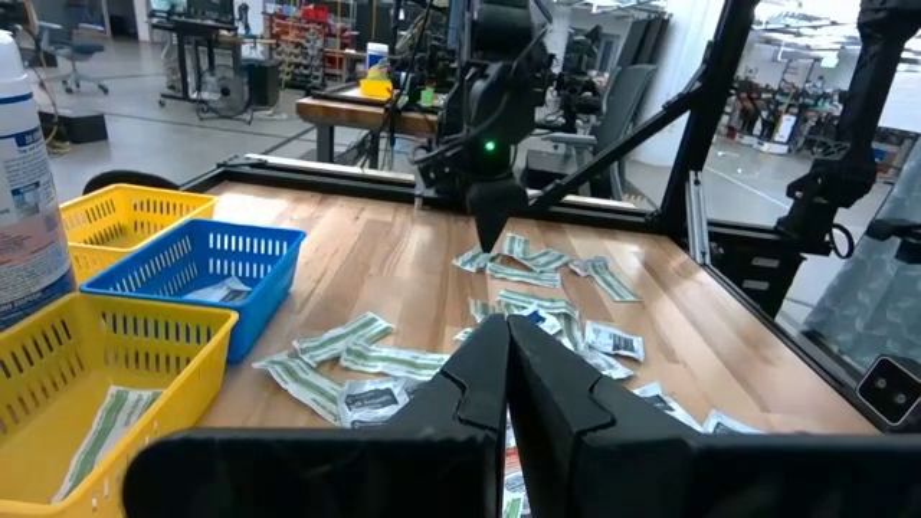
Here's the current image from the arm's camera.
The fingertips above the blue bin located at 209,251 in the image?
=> No.
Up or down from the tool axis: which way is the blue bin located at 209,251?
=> To aim directly at the blue bin located at 209,251, the end effector must shift, in its own frame, down.
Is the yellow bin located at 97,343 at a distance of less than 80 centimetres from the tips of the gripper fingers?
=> Yes
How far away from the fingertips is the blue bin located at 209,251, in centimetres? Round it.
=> 43 centimetres in a straight line.
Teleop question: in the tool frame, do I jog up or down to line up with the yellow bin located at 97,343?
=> In the tool frame, pointing straight at the yellow bin located at 97,343 requires the gripper to move down.
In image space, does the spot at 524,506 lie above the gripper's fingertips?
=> No.
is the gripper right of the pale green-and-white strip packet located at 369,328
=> Yes
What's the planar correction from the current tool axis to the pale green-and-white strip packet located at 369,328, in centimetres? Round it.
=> In the gripper frame, pointing the fingers straight at the pale green-and-white strip packet located at 369,328 calls for a shift of 10 centimetres left and 14 centimetres down.
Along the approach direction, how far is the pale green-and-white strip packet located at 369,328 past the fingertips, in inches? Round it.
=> The pale green-and-white strip packet located at 369,328: 11 inches.
